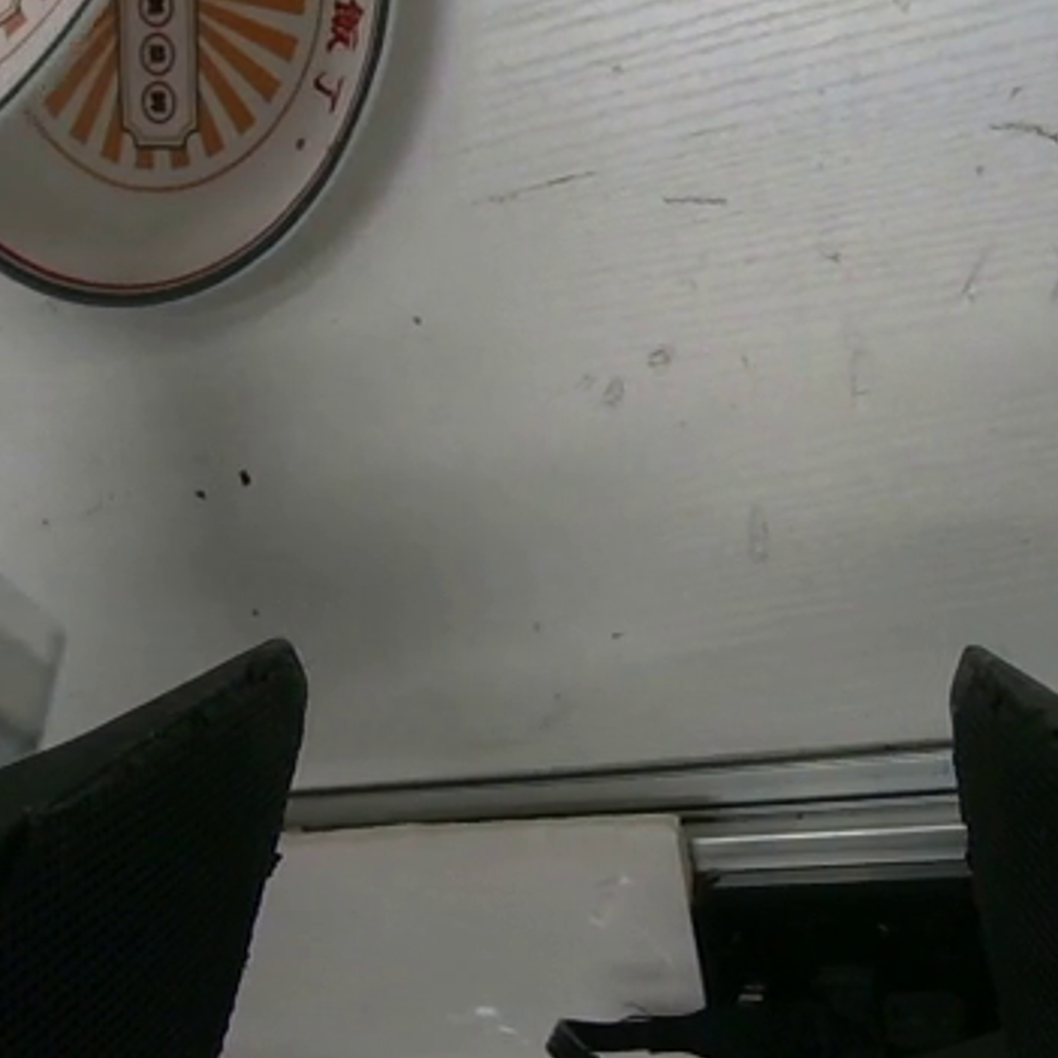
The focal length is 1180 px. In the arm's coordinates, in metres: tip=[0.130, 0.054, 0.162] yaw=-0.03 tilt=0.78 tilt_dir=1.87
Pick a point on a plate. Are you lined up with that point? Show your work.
Plate: at (194, 131)
Going straight down, the gripper lands at: (838, 515)
Offset right in the image: about -0.180 m
Offset up in the image: about 0.100 m
Image right, in the arm's axes = (cos(yaw), sin(yaw)) = (cos(-0.03), sin(-0.03)) = (1.000, -0.030)
Image up, in the arm's axes = (-sin(yaw), cos(yaw)) = (0.030, 1.000)
Move = offset right * image right + offset up * image up = -0.180 * (1.000, -0.030) + 0.100 * (0.030, 1.000) = (-0.177, 0.105) m
Target = tip + move = (0.130, 0.054) + (-0.177, 0.105) = (-0.047, 0.159) m
Distance to move = sqrt((-0.177)^2 + 0.105^2) = 0.206 m
Lined up (within 0.02 m)? 0.206 >= 0.02, so no
